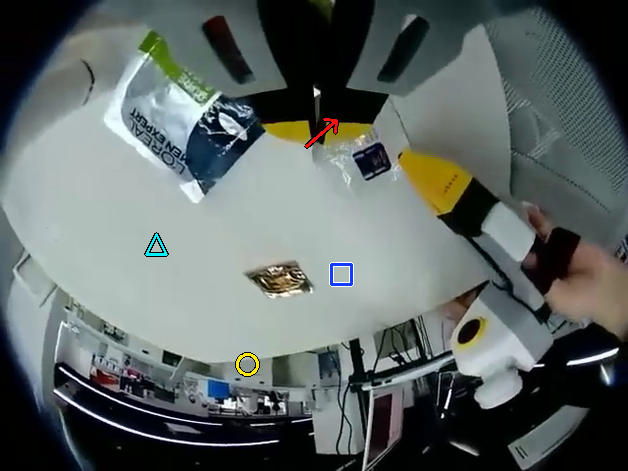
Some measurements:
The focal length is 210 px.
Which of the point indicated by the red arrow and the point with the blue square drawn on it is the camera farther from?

the point with the blue square drawn on it

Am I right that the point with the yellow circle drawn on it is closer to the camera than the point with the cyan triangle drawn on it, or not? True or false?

false

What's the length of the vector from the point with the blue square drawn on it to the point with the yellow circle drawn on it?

2.726 m

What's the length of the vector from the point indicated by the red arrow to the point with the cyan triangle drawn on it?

0.218 m

